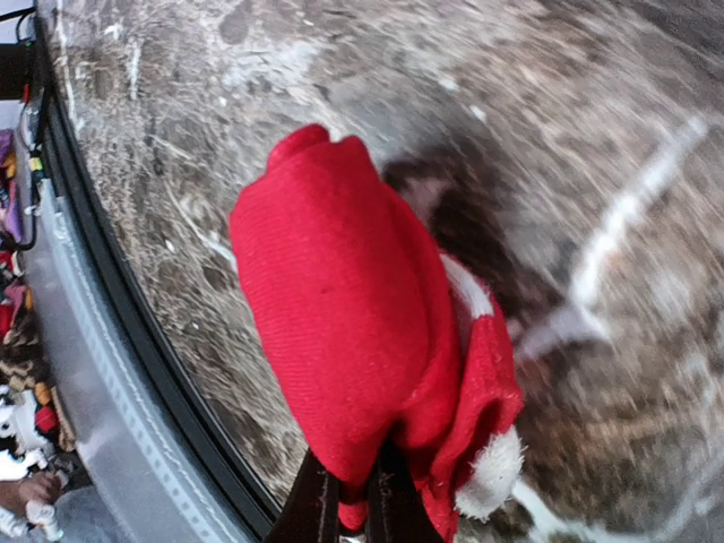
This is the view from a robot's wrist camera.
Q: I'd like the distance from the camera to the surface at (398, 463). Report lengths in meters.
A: approximately 0.069 meters
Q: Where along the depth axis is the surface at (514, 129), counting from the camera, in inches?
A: approximately 2.6 inches
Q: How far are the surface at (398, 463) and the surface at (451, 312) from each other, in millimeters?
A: approximately 31 millimeters
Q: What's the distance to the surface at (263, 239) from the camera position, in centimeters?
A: approximately 6.2 centimeters
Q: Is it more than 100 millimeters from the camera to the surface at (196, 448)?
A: yes
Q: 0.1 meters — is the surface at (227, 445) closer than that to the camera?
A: no
